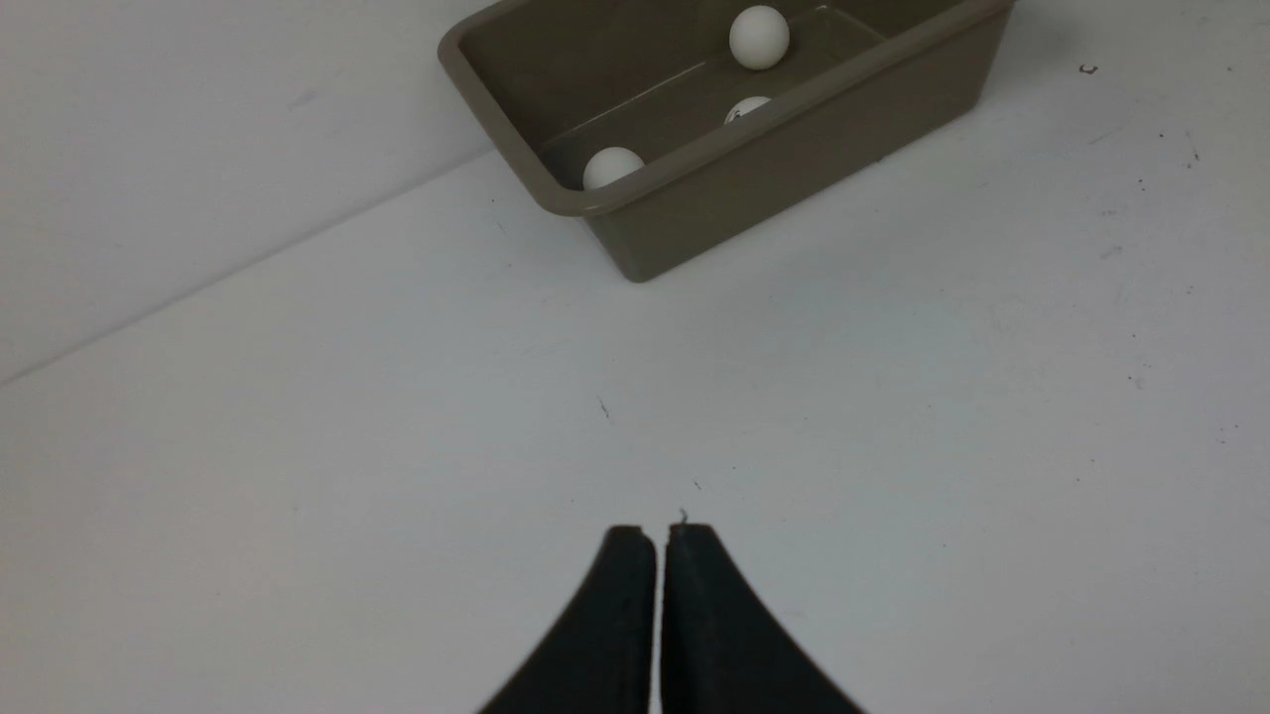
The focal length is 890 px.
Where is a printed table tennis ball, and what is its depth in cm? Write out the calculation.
Pixel: (765, 51)
Edge pixels: (729, 37), (789, 37)
Size in the image = 789 - 729 = 60 px
True size ≈ 3.9 cm
Distance = focal length · true size / size in the image = 890 · 3.9 / 60 = 57.9 cm
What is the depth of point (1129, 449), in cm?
38.1
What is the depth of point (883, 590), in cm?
36.5
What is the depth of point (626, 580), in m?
0.097
